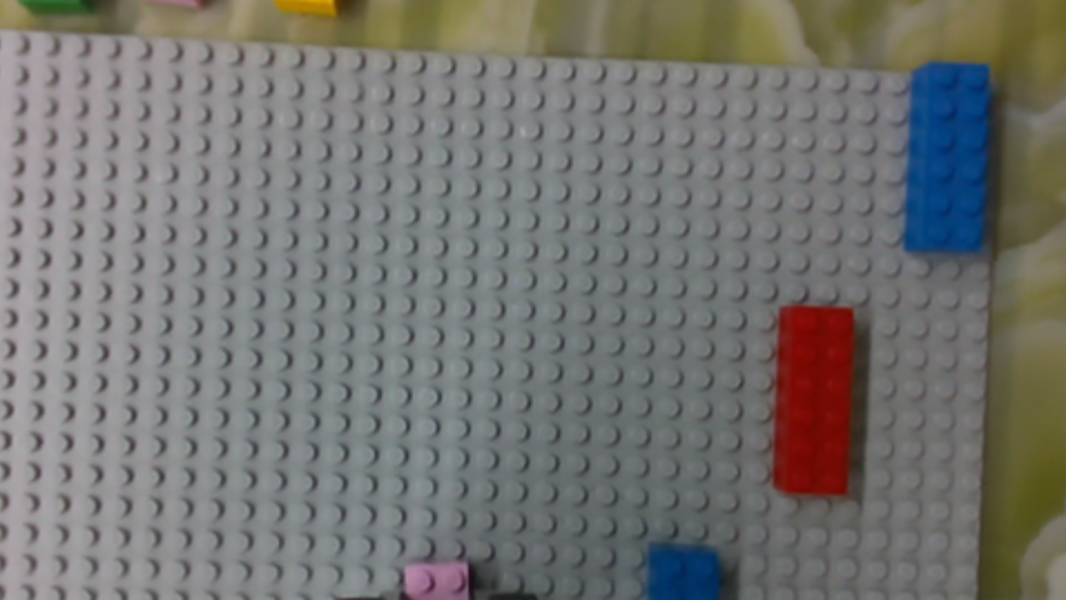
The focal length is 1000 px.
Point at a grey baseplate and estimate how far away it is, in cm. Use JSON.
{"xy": [244, 322], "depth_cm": 26.1}
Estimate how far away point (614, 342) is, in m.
0.261
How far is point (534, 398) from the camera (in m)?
0.262
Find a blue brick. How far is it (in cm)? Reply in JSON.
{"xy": [948, 159], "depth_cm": 25.8}
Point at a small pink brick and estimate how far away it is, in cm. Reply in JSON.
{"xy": [438, 583], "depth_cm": 25.0}
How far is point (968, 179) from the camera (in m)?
0.256
